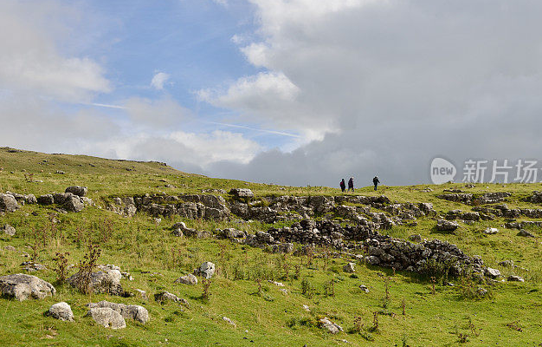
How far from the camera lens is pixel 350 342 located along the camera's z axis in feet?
51.0

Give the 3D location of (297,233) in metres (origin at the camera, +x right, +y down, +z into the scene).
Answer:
(3.01, 6.86, 39.31)

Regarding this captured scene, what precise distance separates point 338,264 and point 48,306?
2490cm

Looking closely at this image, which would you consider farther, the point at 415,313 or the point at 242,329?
the point at 415,313

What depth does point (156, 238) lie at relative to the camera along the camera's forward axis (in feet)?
107

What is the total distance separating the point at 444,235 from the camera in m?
41.0

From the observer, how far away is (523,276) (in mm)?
29730

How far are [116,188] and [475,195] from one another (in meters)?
55.1

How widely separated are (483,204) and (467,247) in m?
21.6

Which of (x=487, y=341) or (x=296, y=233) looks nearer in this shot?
(x=487, y=341)

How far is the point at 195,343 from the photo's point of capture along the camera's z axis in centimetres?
1247

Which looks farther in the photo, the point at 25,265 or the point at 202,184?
the point at 202,184

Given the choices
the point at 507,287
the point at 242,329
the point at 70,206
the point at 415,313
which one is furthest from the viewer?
the point at 70,206

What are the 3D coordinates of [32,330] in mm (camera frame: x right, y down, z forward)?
(-7123, 4680, 10495)

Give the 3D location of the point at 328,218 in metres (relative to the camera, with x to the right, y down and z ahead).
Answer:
(7.18, 5.59, 43.05)

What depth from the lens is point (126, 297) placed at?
14787 millimetres

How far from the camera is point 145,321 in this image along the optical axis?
13001 mm

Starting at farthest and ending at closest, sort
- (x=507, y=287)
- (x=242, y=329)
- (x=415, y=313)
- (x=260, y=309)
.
(x=507, y=287) > (x=415, y=313) > (x=260, y=309) > (x=242, y=329)

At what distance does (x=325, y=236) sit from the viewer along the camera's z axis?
3926 cm

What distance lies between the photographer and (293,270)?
28392 mm

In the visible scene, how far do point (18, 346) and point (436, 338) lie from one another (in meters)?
17.9

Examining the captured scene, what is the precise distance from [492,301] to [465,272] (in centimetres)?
400

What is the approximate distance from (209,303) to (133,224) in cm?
2169
